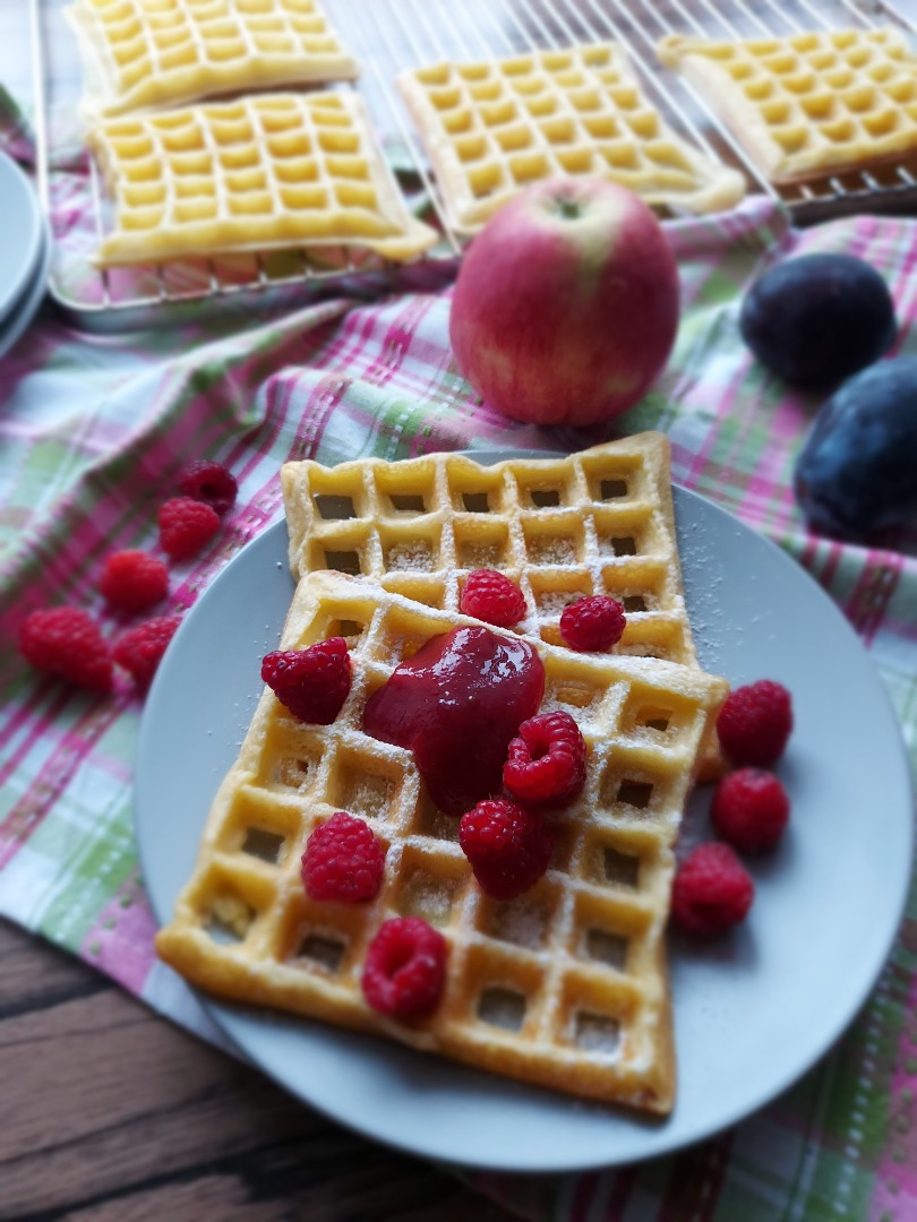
Of the two, the red apple at (x=566, y=303) and the raspberry at (x=505, y=846), the one nearest the camera is the raspberry.
Width-wise, the golden brown waffle at (x=504, y=955) comes in at 4.3 in.
The fruit jam dollop at (x=459, y=711) is approximately 1.5 in in width.
The real width of the dark purple plum at (x=819, y=319) is roughly 1.7 in.
To grasp the raspberry at (x=505, y=846), the gripper must open about 0.8 in.
The range from the camera to the dark purple plum at (x=819, y=319) is 19.2 in.
Side to side, the width of the red apple at (x=566, y=303) is about 2.9 in.
